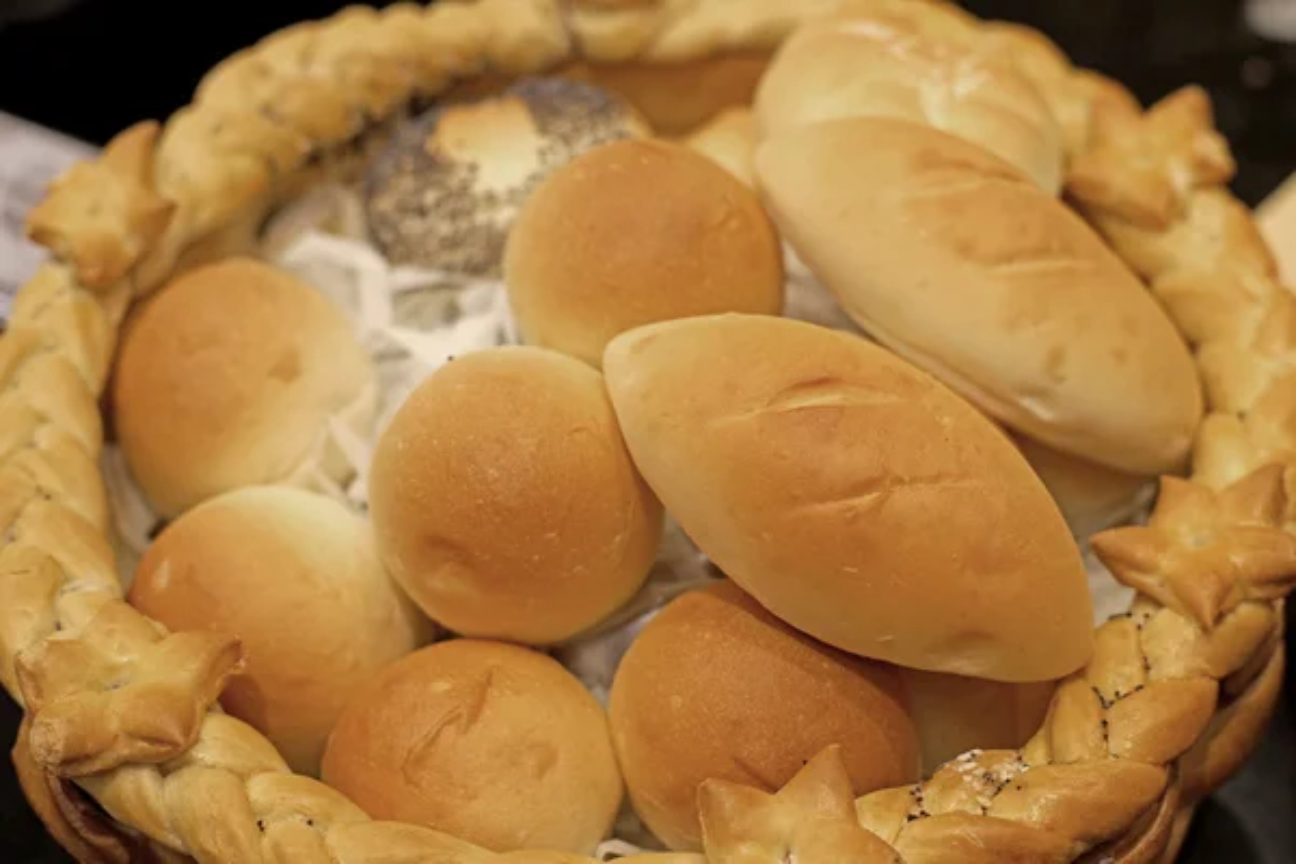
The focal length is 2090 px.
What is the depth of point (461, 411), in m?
0.54
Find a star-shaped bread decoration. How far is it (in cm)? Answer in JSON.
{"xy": [122, 692], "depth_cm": 50.7}
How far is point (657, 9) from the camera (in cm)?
72.6
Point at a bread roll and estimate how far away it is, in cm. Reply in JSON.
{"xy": [854, 497], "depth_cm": 51.4}
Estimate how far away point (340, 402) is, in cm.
61.5
